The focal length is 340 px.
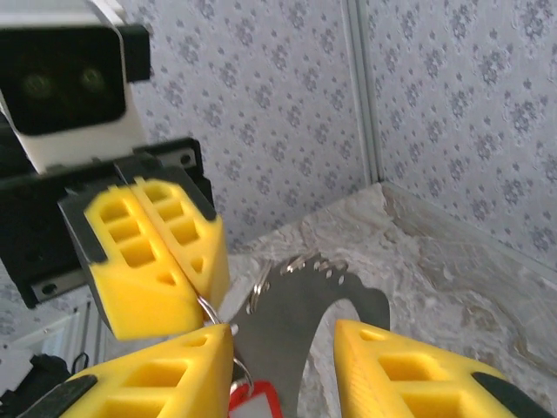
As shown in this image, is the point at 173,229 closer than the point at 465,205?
Yes

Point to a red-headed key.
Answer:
[258,407]

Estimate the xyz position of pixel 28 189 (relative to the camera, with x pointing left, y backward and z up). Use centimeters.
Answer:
(10.2, -13.7, 0.8)

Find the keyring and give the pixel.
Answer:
(207,310)

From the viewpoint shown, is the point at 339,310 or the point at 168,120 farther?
the point at 168,120

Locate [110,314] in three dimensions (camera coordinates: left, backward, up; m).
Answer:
(0.060, -0.119, -0.037)

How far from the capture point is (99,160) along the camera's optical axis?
0.156 meters

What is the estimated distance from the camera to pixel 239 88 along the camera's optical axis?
0.708 meters

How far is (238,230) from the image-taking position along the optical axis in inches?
33.29

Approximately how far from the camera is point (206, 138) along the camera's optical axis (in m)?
0.724

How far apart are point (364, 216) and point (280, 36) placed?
42.6 centimetres

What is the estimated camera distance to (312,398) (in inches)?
18.19

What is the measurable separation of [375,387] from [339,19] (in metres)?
0.807

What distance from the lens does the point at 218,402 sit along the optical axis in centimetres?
7.6

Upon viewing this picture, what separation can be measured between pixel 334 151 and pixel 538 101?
45.0 cm

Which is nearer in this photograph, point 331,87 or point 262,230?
point 331,87

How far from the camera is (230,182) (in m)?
0.786

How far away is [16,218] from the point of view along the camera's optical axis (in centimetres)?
13.8

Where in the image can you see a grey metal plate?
(305, 322)

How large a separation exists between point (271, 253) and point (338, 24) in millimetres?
517
